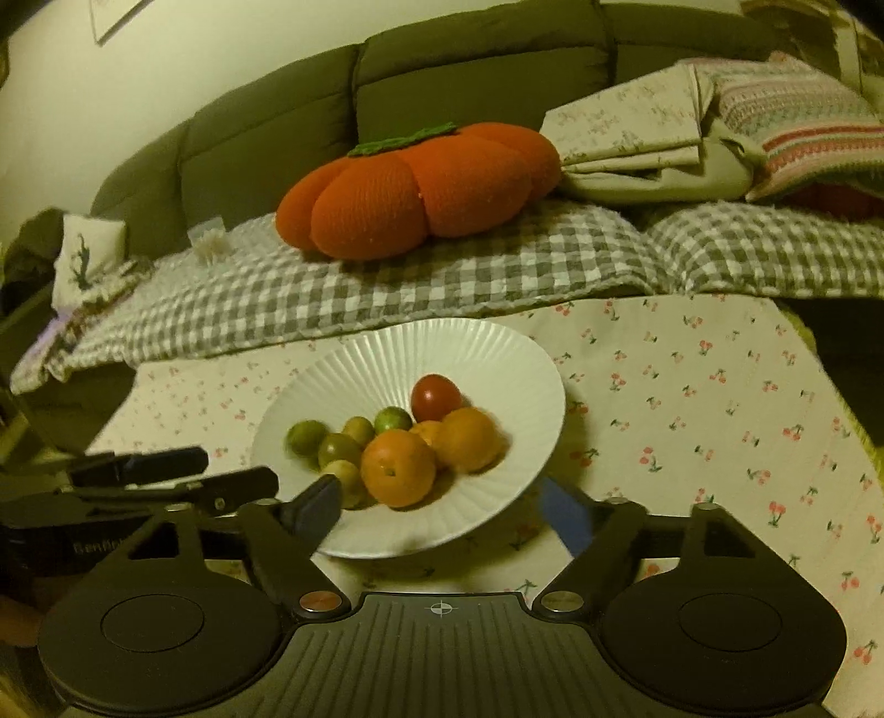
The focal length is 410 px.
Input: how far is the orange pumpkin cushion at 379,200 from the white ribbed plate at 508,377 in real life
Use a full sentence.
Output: The straight-line distance between the white ribbed plate at 508,377 and the orange pumpkin cushion at 379,200 is 22.4 cm.
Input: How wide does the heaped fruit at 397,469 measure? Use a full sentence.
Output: From the image, the width of the heaped fruit at 397,469 is estimated at 4.1 cm.
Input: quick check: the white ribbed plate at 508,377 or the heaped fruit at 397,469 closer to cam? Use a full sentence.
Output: Of the two, the white ribbed plate at 508,377 and the heaped fruit at 397,469, the one nearest the camera is the heaped fruit.
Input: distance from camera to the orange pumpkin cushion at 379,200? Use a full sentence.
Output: The z-distance from the camera to the orange pumpkin cushion at 379,200 is 37.2 cm.
